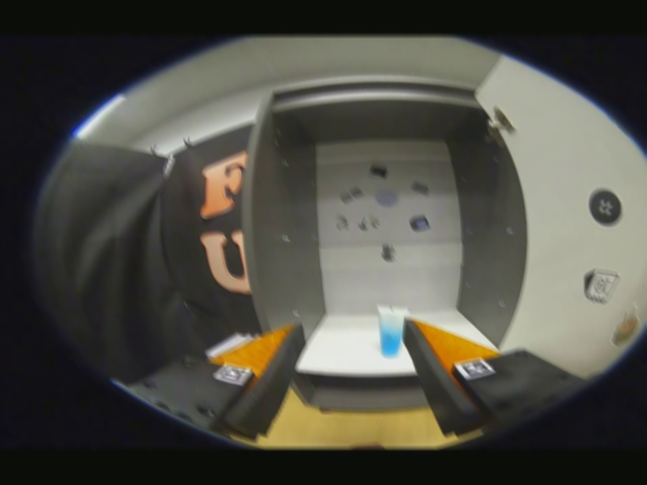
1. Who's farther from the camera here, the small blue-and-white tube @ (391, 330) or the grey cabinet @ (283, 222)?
grey cabinet
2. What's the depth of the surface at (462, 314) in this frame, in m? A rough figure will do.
0.45
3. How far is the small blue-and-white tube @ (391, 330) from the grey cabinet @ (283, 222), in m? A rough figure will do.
0.27
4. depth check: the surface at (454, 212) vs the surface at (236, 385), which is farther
surface at (454, 212)
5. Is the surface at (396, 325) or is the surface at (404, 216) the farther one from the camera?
surface at (404, 216)
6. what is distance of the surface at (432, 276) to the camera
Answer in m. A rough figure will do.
0.49
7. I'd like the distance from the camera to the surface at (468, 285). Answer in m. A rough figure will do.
0.43
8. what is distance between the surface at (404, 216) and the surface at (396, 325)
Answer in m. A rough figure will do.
0.31
